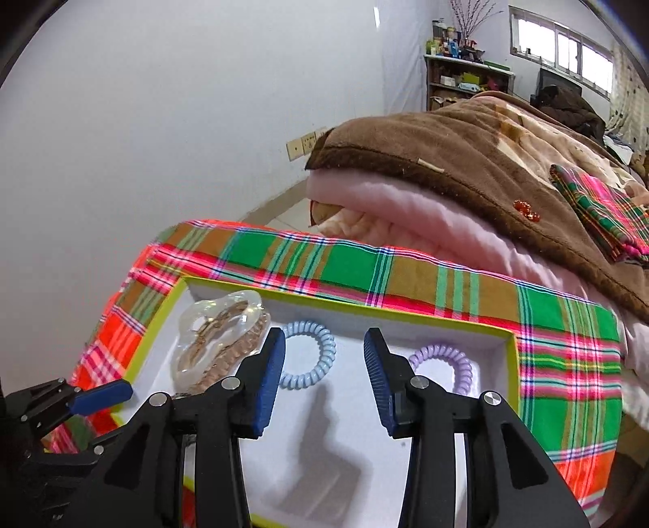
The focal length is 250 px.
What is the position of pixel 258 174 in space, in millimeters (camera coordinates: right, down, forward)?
(-267, -411, 971)

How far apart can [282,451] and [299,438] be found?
0.050 ft

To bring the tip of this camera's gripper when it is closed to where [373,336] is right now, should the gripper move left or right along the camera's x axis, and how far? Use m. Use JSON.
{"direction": "right", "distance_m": 0.022}

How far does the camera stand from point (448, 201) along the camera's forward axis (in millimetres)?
293

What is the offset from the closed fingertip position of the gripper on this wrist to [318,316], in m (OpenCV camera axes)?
(-0.004, -0.005, 0.052)

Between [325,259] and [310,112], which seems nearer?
[325,259]

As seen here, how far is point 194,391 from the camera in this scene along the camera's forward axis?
15.3 centimetres

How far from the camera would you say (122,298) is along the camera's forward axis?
242 millimetres

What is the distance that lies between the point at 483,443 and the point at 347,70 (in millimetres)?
1425

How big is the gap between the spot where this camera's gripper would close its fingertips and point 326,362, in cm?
4.6

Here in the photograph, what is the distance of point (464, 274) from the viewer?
19.8cm

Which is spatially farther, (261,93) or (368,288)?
(261,93)

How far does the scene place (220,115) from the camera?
0.709 m

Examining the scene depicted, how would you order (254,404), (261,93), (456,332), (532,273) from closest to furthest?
(254,404)
(456,332)
(532,273)
(261,93)

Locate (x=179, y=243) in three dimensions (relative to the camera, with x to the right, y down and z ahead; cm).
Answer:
(-18.9, -3.9, 29.1)

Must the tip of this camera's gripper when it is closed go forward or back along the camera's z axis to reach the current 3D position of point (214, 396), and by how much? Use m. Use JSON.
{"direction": "back", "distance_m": 0.061}

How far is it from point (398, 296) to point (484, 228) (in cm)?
18.7

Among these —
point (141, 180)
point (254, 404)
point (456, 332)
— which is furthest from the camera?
point (141, 180)

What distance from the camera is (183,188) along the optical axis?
75.7cm

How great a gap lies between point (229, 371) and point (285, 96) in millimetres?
1059

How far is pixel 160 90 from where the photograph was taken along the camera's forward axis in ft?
1.631

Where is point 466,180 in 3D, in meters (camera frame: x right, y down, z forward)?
(0.203, -0.130, 0.293)

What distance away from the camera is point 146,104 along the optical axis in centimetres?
49.3

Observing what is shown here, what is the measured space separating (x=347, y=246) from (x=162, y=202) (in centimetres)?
78.7

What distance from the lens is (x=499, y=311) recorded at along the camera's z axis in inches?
6.74

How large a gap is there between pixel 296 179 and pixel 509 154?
943 millimetres

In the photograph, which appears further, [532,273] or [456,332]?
[532,273]
